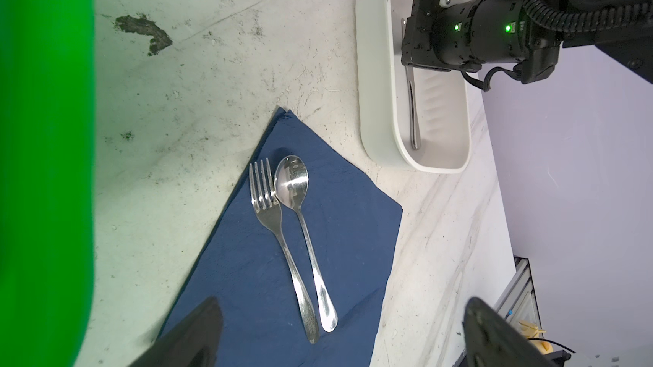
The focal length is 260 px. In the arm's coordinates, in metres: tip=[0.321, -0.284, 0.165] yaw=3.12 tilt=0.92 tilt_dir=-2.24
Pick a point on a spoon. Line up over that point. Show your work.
Spoon: pixel (292, 177)
Spot straight below the gripper: (229, 269)
Error right in the image ≈ 0.042 m
Error up in the image ≈ 0.070 m
Image right, in the arm's axes = (cos(yaw), sin(yaw)) = (cos(3.12), sin(3.12)) = (-1.000, 0.022)
Image up, in the arm's axes = (-sin(yaw), cos(yaw)) = (-0.022, -1.000)
Move = error right × image right + error up × image up = 0.042 × (-1.000, 0.022) + 0.070 × (-0.022, -1.000) = (-0.044, -0.069) m
Target = tip + move = (0.321, -0.284) + (-0.044, -0.069) = (0.277, -0.353) m
Length of the move = √((-0.044)² + (-0.069)²) = 0.082 m
Lined up before moving (within 0.02 m)? 0.082 ≥ 0.02, so no
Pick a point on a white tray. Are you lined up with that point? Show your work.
White tray: pixel (389, 151)
Spot straight below the gripper: (229, 269)
Error right in the image ≈ 0.147 m
Error up in the image ≈ 0.106 m
Image right, in the arm's axes = (cos(yaw), sin(yaw)) = (cos(3.12), sin(3.12)) = (-1.000, 0.022)
Image up, in the arm's axes = (-sin(yaw), cos(yaw)) = (-0.022, -1.000)
Move = error right × image right + error up × image up = 0.147 × (-1.000, 0.022) + 0.106 × (-0.022, -1.000) = (-0.149, -0.103) m
Target = tip + move = (0.321, -0.284) + (-0.149, -0.103) = (0.172, -0.387) m
Length of the move = √((-0.149)² + (-0.103)²) = 0.181 m
Lined up (within 0.02 m)? 0.181 ≥ 0.02, so no
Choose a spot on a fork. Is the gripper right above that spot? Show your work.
Fork: pixel (264, 201)
Spot straight below the gripper: (229, 269)
Error right in the image ≈ 0.024 m
Error up in the image ≈ 0.051 m
Image right, in the arm's axes = (cos(yaw), sin(yaw)) = (cos(3.12), sin(3.12)) = (-1.000, 0.022)
Image up, in the arm's axes = (-sin(yaw), cos(yaw)) = (-0.022, -1.000)
Move = error right × image right + error up × image up = 0.024 × (-1.000, 0.022) + 0.051 × (-0.022, -1.000) = (-0.025, -0.050) m
Target = tip + move = (0.321, -0.284) + (-0.025, -0.050) = (0.296, -0.334) m
Length of the move = √((-0.025)² + (-0.050)²) = 0.056 m
Lined up (within 0.02 m)? 0.056 ≥ 0.02, so no
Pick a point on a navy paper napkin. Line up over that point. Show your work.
Navy paper napkin: pixel (351, 214)
Spot straight below the gripper: (229, 269)
Error right in the image ≈ 0.124 m
Error up in the image ≈ 0.043 m
Image right, in the arm's axes = (cos(yaw), sin(yaw)) = (cos(3.12), sin(3.12)) = (-1.000, 0.022)
Image up, in the arm's axes = (-sin(yaw), cos(yaw)) = (-0.022, -1.000)
Move = error right × image right + error up × image up = 0.124 × (-1.000, 0.022) + 0.043 × (-0.022, -1.000) = (-0.125, -0.040) m
Target = tip + move = (0.321, -0.284) + (-0.125, -0.040) = (0.196, -0.324) m
Length of the move = √((-0.125)² + (-0.040)²) = 0.131 m
Lined up before moving (within 0.02 m)? 0.131 ≥ 0.02, so no
